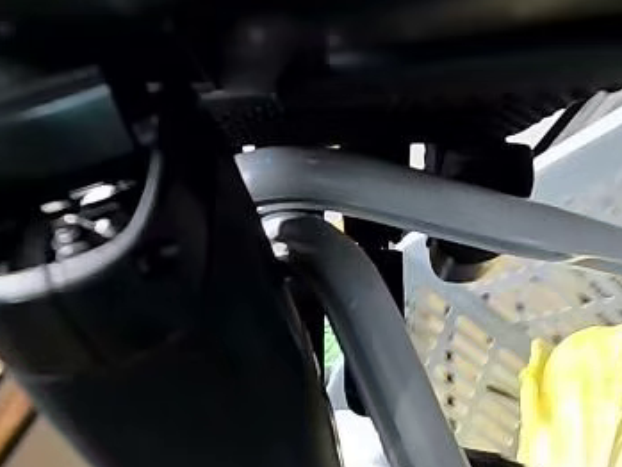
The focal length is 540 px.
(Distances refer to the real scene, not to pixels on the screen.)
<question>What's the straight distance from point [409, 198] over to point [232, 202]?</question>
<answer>4.0 cm</answer>
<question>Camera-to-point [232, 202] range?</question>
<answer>6.1 cm</answer>
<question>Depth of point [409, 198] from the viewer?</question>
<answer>9.2 cm</answer>
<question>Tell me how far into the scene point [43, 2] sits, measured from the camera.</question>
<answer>5.1 cm</answer>
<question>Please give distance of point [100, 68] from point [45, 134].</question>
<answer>0.9 cm</answer>
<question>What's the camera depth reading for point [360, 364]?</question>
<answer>8.9 cm</answer>
